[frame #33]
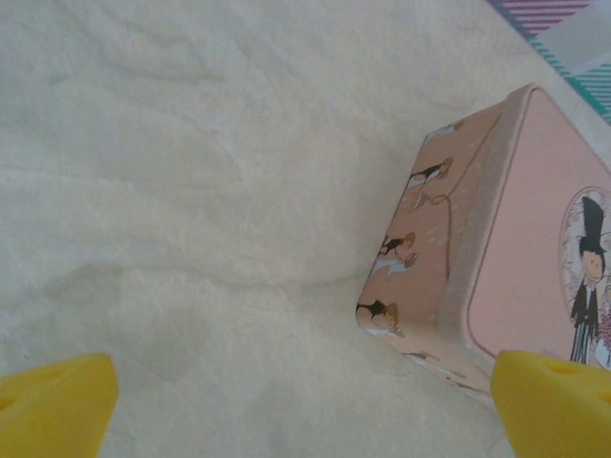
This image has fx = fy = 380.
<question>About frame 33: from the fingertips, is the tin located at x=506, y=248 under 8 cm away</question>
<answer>no</answer>
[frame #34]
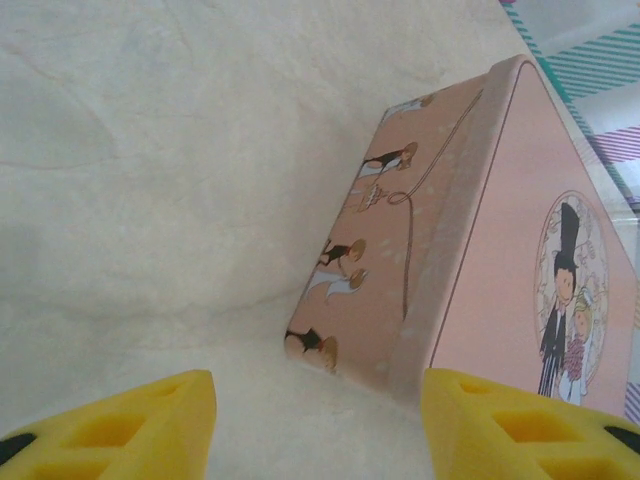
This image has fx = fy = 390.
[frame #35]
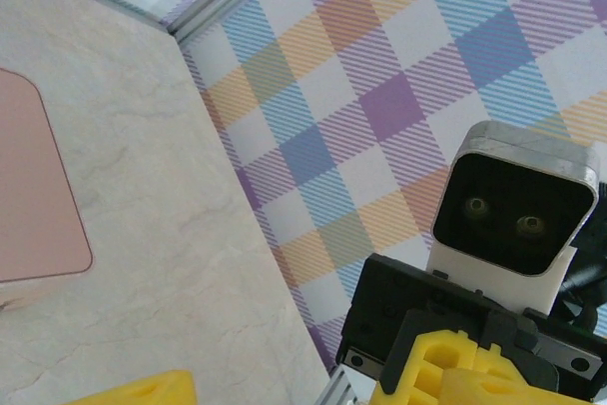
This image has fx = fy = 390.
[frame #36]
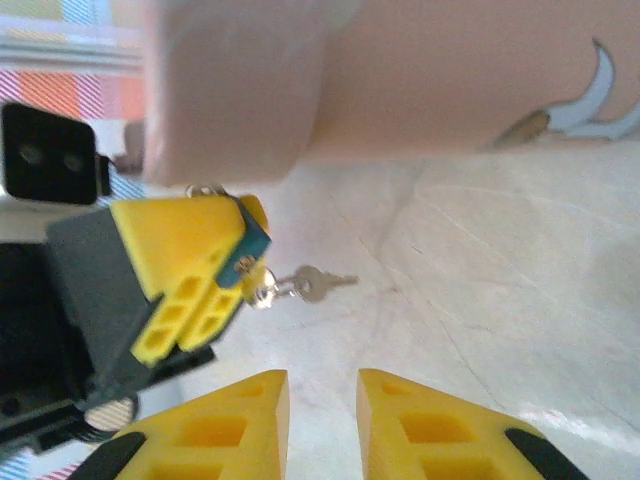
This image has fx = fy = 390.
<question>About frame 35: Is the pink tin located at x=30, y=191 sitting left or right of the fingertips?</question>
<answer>Confirmed: left.</answer>
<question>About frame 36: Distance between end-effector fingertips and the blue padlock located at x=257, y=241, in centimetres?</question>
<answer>Around 5.6 cm, I'd say.</answer>
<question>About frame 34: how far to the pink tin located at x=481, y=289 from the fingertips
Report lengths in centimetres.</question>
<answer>The fingertips are 9.3 cm from the pink tin located at x=481, y=289.</answer>
